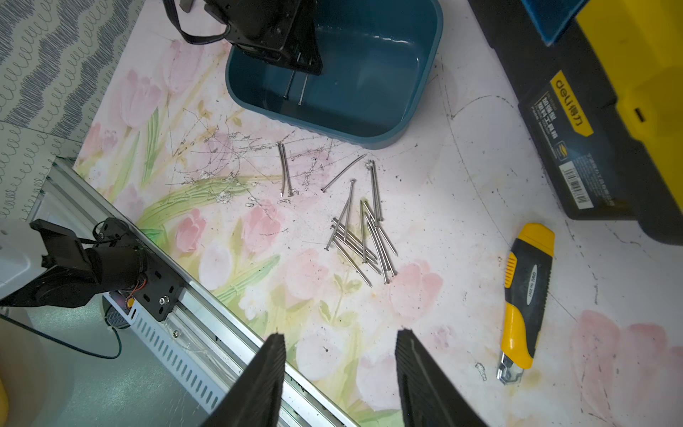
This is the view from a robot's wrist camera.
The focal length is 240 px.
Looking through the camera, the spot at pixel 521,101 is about 0.254m away.
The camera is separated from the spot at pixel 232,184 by 0.368m.
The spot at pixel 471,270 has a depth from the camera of 0.271m.
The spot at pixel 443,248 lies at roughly 0.281m from the camera.
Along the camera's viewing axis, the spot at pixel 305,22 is 0.241m out.
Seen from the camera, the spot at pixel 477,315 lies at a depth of 0.266m.
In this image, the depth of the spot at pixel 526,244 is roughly 0.241m.
